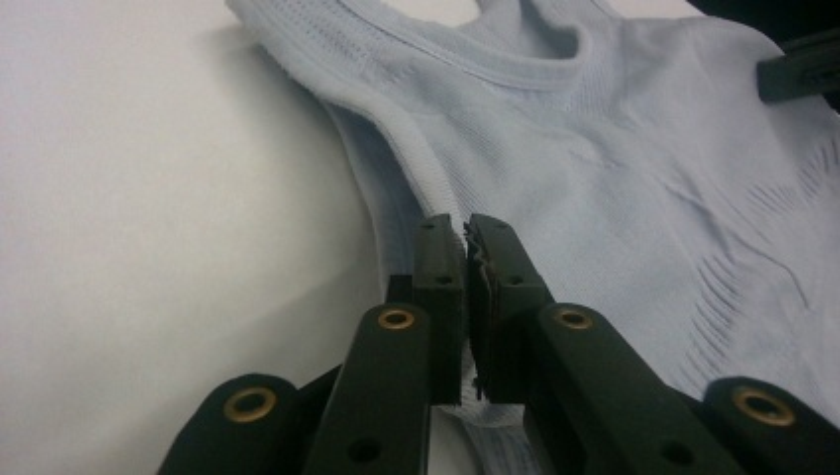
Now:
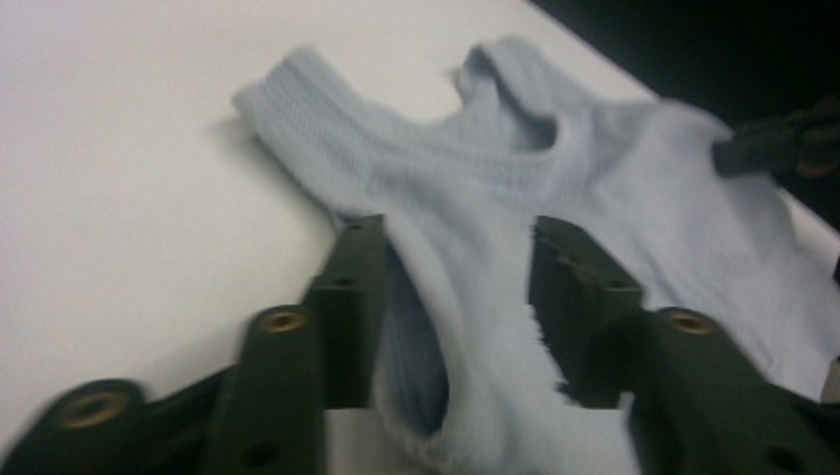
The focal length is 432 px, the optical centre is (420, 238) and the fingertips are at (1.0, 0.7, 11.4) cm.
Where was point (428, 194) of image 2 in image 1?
[436, 94]
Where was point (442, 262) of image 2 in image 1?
[445, 167]
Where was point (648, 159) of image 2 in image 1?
[683, 77]
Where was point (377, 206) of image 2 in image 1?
[375, 96]
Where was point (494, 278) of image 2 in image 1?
[509, 191]
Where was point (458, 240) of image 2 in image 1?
[468, 146]
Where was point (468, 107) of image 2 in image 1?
[485, 14]
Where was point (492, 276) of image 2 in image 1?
[506, 189]
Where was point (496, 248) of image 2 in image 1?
[512, 159]
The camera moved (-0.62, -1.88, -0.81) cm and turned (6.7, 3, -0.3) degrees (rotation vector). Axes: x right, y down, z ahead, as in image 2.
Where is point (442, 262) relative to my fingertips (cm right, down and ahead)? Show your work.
Match in image 1: (445, 167)
Lens distortion: small
With the camera's turn undone = (445, 167) rotated by (-6.7, -3, 0.3) degrees = (422, 218)
Disparity in y = 218 − 262 = -44 px
Pixels from centre = 218 − 238 = -20 px
Depth = (focal length × move down − pixels from centre × move ahead) ÷ disparity = (432 × (-1.88) − (-20) × (-0.81)) ÷ (-44) = (-812.16 − 16.2) ÷ (-44) = -828.36 ÷ (-44) = 18.8 cm
Right of the camera = (x − centre x) × depth ÷ focal length = (442 − 420) × 18.8 ÷ 432 = 1.0 cm
Down from the camera = (y − centre y) × depth ÷ focal length = (262 − 238) × 18.8 ÷ 432 = 1.0 cm
From the fingertips = (right, down, depth) − fingertips = (1.0, 1.0, 18.8) − (1.0, 0.7, 11.4) = (0.0, 0.3, 7.4) cm
Between the fingers? no
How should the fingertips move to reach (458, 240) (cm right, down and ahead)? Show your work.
Match in image 1: (468, 146)
Lens distortion: small
With the camera's turn undone = (468, 146) rotated by (-6.7, -3, 0.3) degrees = (445, 198)
Disparity in y = 198 − 240 = -42 px
Pixels from centre = 198 − 238 = -40 px
Depth = (focal length × move down − pixels from centre × move ahead) ÷ disparity = (432 × (-1.88) − (-40) × (-0.81)) ÷ (-42) = (-812.16 − 32.4) ÷ (-42) = -844.56 ÷ (-42) = 20.1 cm
Right of the camera = (x − centre x) × depth ÷ focal length = (458 − 420) × 20.1 ÷ 432 = 1.8 cm
Down from the camera = (y − centre y) × depth ÷ focal length = (240 − 238) × 20.1 ÷ 432 = 0.1 cm
From the fingertips = (right, down, depth) − fingertips = (1.8, 0.1, 20.1) − (1.0, 0.7, 11.4) = (0.8, -0.6, 8.7) cm
Between the fingers? no
